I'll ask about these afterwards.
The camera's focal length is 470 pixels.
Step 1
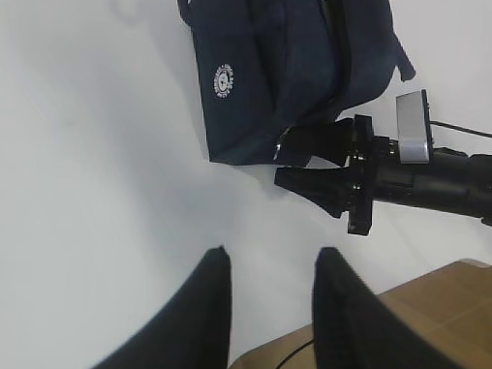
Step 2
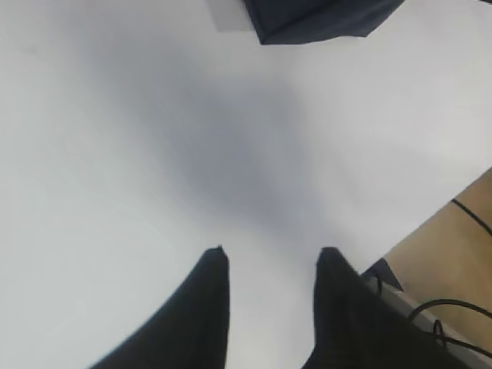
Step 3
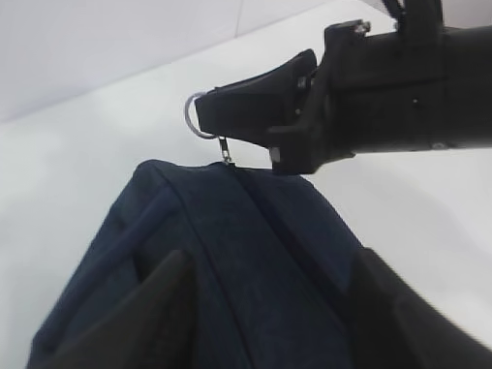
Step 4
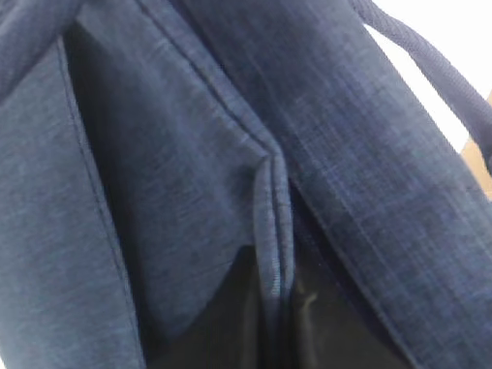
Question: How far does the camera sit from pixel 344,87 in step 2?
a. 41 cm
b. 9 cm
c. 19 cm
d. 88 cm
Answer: a

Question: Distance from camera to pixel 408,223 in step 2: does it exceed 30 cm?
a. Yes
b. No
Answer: a

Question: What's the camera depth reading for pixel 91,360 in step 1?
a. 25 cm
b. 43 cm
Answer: b

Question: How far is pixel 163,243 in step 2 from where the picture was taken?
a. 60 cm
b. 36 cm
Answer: b

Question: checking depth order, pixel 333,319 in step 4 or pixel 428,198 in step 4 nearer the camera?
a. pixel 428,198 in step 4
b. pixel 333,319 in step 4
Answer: b

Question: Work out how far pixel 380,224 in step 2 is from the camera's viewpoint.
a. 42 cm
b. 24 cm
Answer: a

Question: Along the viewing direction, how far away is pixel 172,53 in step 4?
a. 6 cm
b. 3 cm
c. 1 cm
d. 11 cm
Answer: d

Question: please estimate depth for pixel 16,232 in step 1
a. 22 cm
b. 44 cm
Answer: b

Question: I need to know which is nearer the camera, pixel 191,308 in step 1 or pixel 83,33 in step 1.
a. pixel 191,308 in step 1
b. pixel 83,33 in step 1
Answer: a

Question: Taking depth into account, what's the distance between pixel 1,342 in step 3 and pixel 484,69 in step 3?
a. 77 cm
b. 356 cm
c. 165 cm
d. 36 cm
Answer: d

